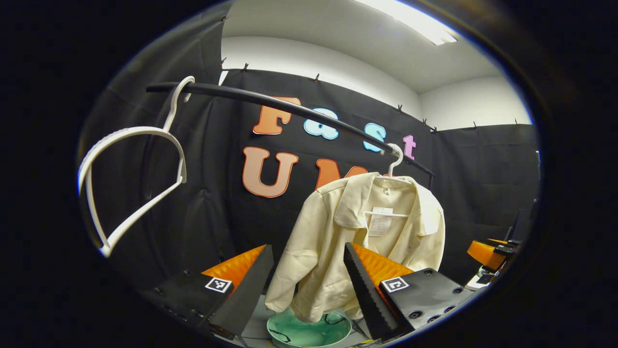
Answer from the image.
(1) depth from camera for point (x=272, y=79)
Solution: Approx. 91.7 centimeters.
(2) depth from camera for point (x=372, y=242)
Solution: Approx. 32.1 centimeters.
(3) depth from camera for point (x=269, y=225)
Solution: Approx. 89.9 centimeters.
